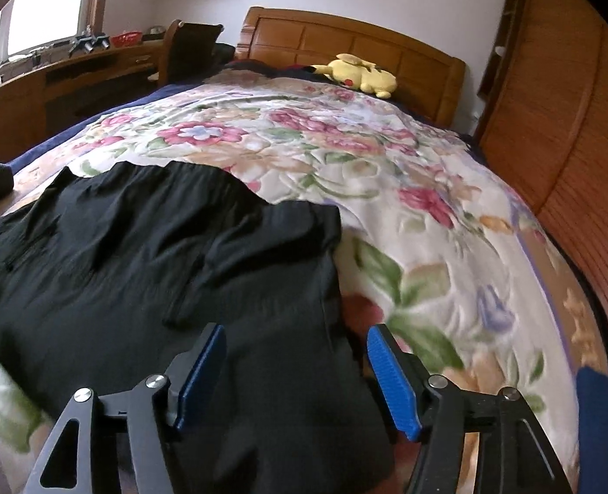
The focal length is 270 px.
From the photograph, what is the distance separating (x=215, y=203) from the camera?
0.314m

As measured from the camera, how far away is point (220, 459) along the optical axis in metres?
0.139

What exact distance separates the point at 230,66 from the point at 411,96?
3.510 feet

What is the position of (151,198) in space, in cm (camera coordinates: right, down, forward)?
(-19.2, -6.4, 31.3)

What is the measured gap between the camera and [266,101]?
3.242 feet

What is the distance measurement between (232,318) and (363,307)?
0.140 metres

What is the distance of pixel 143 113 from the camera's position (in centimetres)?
72.0

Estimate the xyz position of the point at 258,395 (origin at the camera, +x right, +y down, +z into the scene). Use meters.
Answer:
(-0.032, 0.104, 0.176)

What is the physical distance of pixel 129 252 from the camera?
253 mm

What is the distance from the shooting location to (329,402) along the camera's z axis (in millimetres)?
177

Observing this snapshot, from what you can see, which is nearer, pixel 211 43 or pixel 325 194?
pixel 325 194

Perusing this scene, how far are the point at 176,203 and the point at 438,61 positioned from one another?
5.576 ft

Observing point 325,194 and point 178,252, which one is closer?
point 178,252

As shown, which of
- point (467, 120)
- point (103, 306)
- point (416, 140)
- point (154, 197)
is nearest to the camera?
point (103, 306)

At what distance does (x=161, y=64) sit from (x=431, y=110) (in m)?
1.455

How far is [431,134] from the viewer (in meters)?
1.148

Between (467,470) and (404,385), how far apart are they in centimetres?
21.6

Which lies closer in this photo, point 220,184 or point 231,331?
point 231,331

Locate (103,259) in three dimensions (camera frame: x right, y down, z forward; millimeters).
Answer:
(-212, 10, 241)

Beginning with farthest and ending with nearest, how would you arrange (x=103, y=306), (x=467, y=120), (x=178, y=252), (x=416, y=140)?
1. (x=467, y=120)
2. (x=416, y=140)
3. (x=178, y=252)
4. (x=103, y=306)

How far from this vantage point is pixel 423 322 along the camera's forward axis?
0.283 m

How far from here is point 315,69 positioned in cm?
130.0

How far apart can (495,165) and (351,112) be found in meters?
0.705
